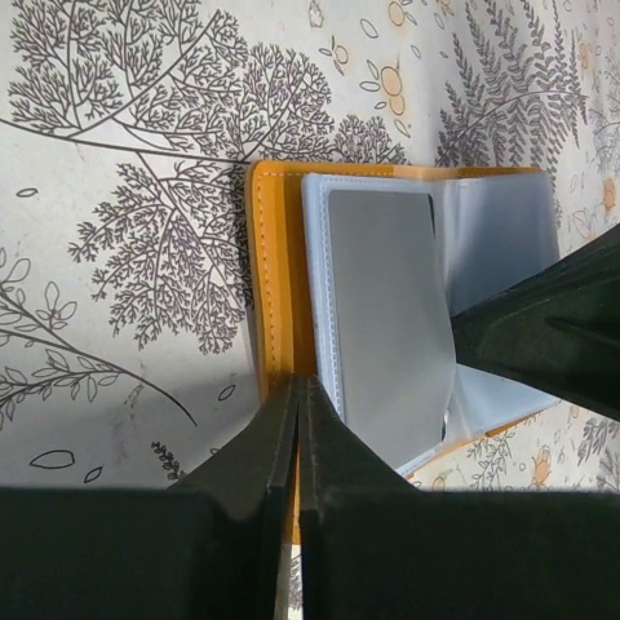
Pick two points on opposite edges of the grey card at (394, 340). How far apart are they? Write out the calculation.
Actual size ≈ 8.3 cm
Opposite edges: (378, 191), (408, 461)
Size in the image = sqrt((408 - 378)^2 + (461 - 191)^2) = 272 px
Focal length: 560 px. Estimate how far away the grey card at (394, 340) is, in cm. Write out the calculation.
Distance = focal length * actual size / size in the image = 560 * 8.3 / 272 = 17.1 cm
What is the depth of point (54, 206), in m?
0.112
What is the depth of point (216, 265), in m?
0.139
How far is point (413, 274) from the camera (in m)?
0.171
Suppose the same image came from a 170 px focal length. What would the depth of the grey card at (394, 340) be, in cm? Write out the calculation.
Distance = focal length * actual size / size in the image = 170 * 8.3 / 272 = 5.2 cm
